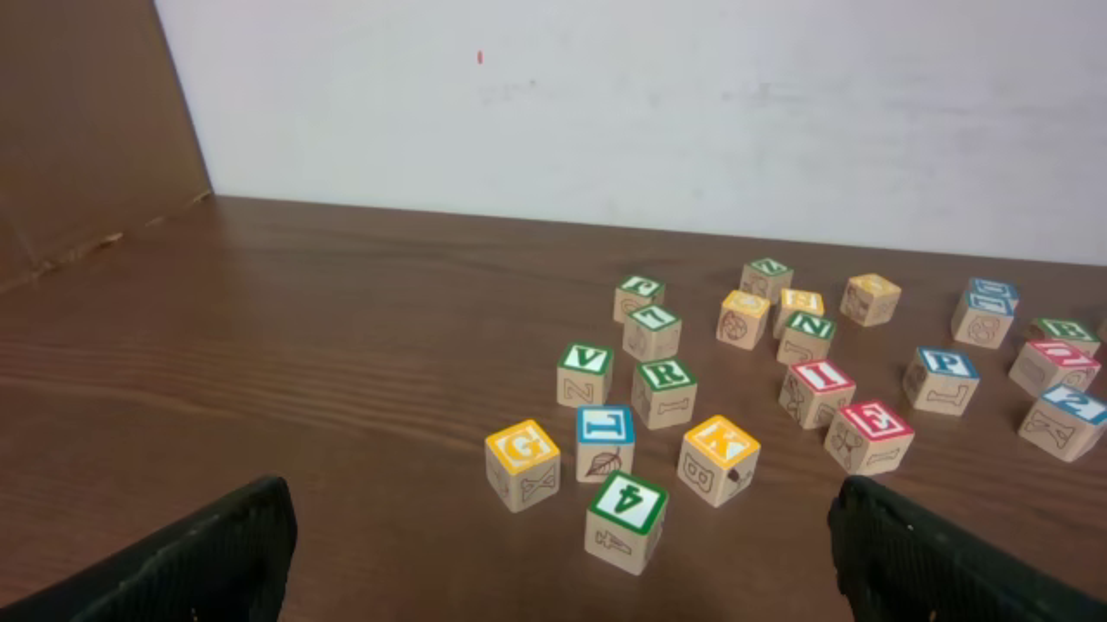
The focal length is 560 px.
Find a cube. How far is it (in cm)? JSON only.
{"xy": [625, 517], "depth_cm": 25.6}
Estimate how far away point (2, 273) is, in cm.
48.2
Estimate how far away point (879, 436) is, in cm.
30.2
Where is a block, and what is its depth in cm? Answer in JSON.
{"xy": [720, 450], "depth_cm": 29.3}
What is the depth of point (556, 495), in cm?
30.3
